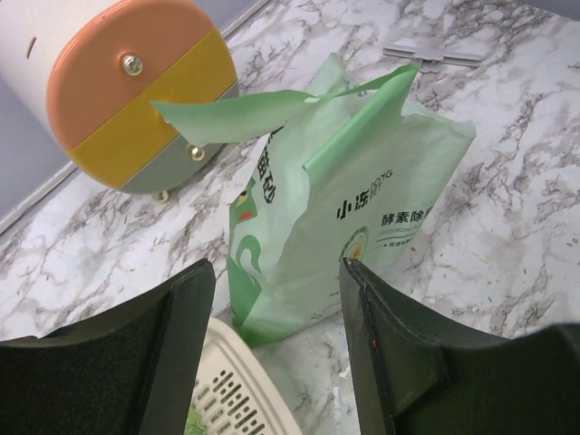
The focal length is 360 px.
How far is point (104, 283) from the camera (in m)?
0.51
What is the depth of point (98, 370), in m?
0.06
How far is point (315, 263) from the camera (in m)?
0.25
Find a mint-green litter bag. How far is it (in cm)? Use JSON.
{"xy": [347, 181], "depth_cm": 22.1}
